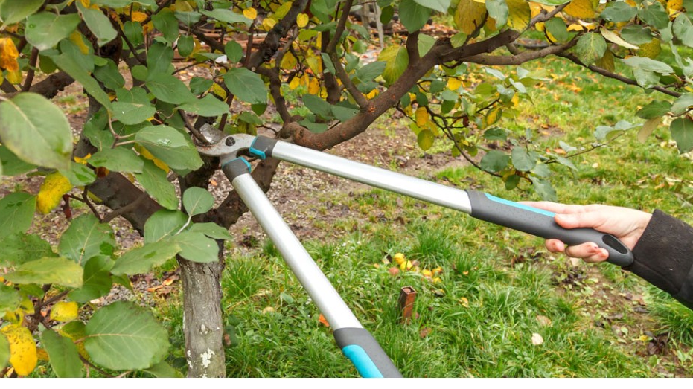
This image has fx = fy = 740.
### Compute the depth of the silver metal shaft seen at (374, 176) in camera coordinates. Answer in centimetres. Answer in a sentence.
In this image, the depth of the silver metal shaft seen at (374, 176) is roughly 105.3 centimeters.

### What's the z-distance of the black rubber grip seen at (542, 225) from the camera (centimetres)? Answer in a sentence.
The distance between the camera and the black rubber grip seen at (542, 225) comes out to 106.0 centimeters.

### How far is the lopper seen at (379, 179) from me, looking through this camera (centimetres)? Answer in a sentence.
The picture puts the lopper seen at (379, 179) at a depth of 104.8 centimeters.

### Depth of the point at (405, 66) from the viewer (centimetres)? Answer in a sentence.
Measured from the camera, the point at (405, 66) is 116.4 centimeters away.

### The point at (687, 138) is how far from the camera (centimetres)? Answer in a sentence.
The z-distance from the camera to the point at (687, 138) is 112.9 centimeters.

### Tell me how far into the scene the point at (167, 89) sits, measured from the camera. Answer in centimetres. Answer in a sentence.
The distance between the lens and the point at (167, 89) is 100.9 centimeters.

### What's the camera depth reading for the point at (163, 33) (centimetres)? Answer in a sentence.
The point at (163, 33) appears at a camera distance of 108.4 centimeters.

